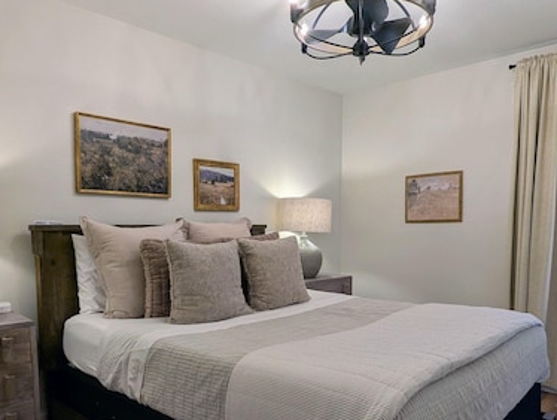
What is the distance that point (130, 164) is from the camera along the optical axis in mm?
2947

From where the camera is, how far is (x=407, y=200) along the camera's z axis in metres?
3.93

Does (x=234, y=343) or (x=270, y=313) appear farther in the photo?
(x=270, y=313)

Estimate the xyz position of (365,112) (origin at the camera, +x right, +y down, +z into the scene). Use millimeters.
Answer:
(840, -901, 4310)

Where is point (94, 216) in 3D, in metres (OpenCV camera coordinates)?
(-1.13, 0.06, 2.79)

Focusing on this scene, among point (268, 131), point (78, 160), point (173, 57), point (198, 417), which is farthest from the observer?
point (268, 131)

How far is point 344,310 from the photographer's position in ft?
7.47

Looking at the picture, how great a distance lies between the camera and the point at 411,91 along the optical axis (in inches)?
156

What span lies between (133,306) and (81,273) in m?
0.43

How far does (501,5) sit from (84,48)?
2.47 meters

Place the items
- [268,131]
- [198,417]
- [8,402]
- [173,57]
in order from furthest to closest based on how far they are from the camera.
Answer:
1. [268,131]
2. [173,57]
3. [8,402]
4. [198,417]

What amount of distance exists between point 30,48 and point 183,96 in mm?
964

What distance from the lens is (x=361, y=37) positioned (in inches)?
76.9

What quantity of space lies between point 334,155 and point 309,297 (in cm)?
208

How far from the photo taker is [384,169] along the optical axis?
4.13 m

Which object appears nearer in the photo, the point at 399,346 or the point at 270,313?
the point at 399,346

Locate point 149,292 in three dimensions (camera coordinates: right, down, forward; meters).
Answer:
(-0.64, 0.42, 2.19)

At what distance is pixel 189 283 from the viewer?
2072mm

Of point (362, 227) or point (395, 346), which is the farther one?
point (362, 227)

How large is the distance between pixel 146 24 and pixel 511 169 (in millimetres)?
2711

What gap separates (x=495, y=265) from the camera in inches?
133

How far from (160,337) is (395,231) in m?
2.75

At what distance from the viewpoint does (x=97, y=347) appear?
200cm
